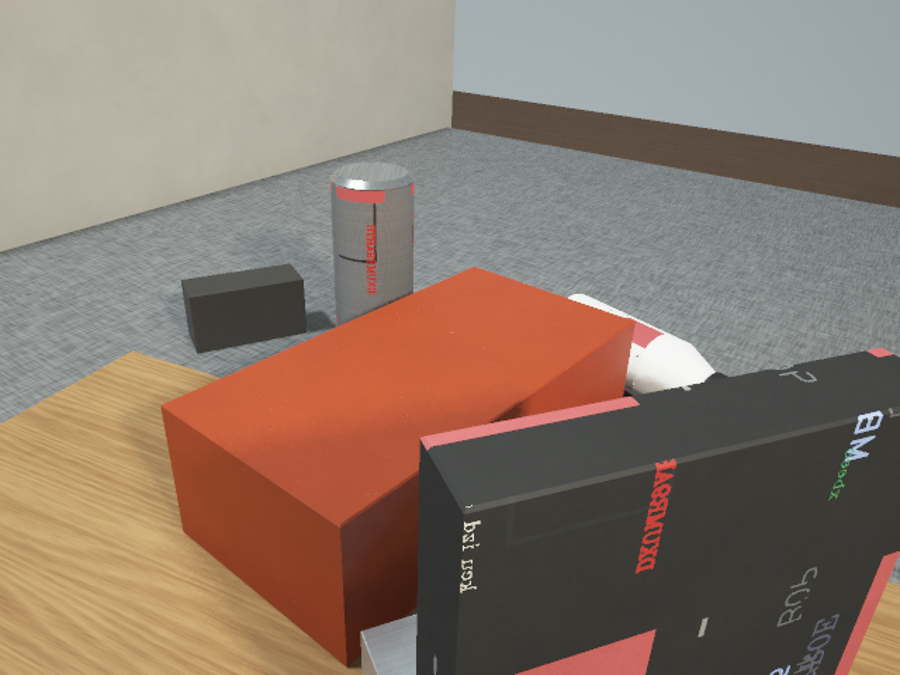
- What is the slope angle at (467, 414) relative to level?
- Approx. 0 degrees
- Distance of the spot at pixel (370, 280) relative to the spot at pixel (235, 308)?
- Approx. 11.4 cm
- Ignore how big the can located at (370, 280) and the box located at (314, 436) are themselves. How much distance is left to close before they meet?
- Approx. 3.0 cm
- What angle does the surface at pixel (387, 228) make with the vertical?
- Approx. 0 degrees
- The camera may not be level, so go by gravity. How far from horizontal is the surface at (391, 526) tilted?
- Approx. 90 degrees
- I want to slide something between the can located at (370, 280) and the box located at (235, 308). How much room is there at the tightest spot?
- Approx. 3.8 cm
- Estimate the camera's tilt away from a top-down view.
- Approx. 62 degrees
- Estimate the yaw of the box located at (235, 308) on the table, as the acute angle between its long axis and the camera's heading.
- Approx. 62 degrees
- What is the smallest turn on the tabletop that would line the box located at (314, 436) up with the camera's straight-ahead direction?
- Approx. 39 degrees
